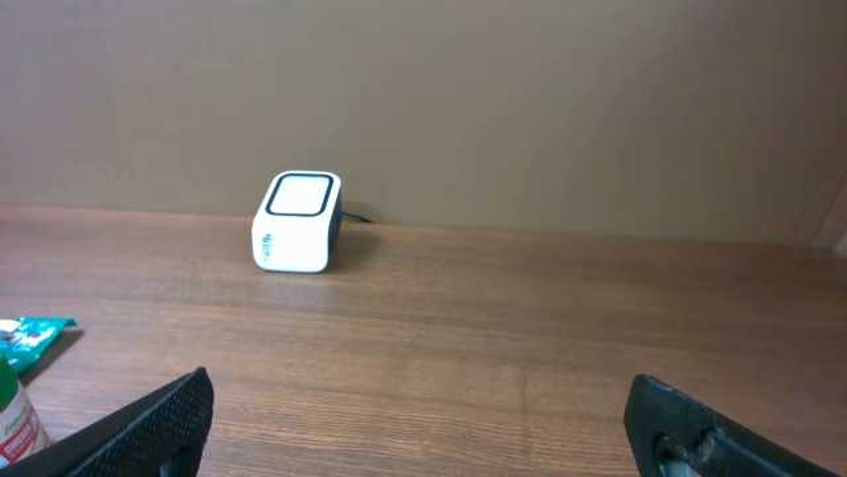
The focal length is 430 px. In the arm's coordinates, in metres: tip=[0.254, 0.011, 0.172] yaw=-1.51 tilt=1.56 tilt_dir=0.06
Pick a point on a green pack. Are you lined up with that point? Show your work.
Green pack: at (28, 333)
Going straight down, the gripper lands: below the image
Gap right in the image ~ -0.335 m
Gap up in the image ~ 0.225 m
Image right, in the arm's axes = (cos(yaw), sin(yaw)) = (cos(-1.51), sin(-1.51)) = (0.061, -0.998)
Image up, in the arm's axes = (-sin(yaw), cos(yaw)) = (0.998, 0.061)
Move = gap right * image right + gap up * image up = -0.335 * (0.061, -0.998) + 0.225 * (0.998, 0.061) = (0.204, 0.348) m
Target = tip + move = (0.254, 0.011) + (0.204, 0.348) = (0.458, 0.359) m
Distance to move = sqrt(0.204**2 + 0.348**2) = 0.403 m
Lined up (within 0.02 m)? 0.403 >= 0.02, so no
